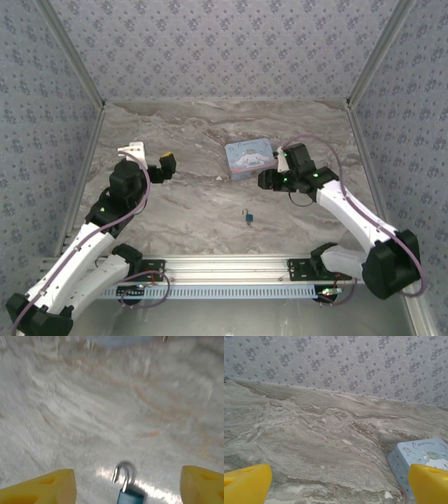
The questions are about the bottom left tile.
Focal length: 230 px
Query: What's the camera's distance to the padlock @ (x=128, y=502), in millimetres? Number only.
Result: 221
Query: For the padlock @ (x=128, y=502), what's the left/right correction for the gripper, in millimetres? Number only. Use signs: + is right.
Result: 3
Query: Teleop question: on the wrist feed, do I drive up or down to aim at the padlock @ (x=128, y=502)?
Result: down
